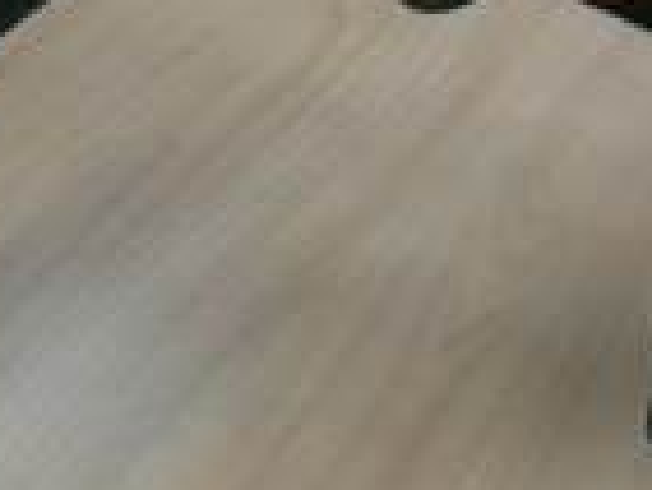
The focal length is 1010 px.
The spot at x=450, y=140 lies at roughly 0.42 m from the camera.
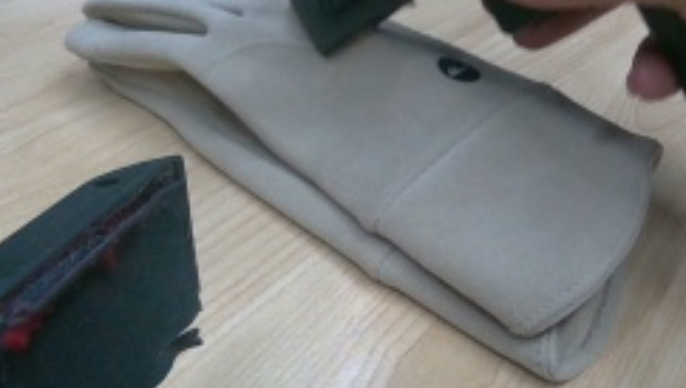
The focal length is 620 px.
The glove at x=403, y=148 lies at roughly 0.18 m from the camera.
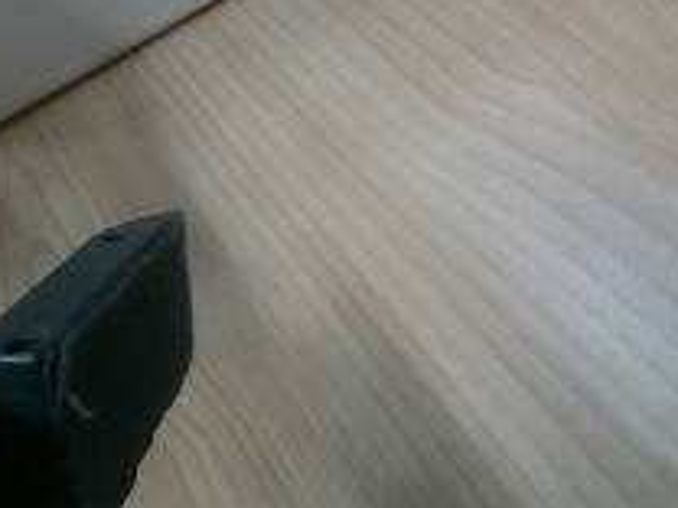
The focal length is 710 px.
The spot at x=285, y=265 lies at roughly 0.17 m from the camera.
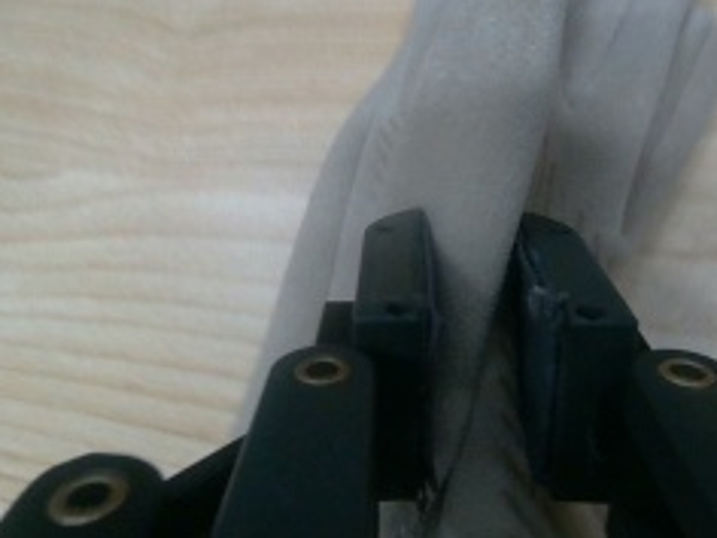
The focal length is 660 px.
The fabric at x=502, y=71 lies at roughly 0.10 m from the camera.
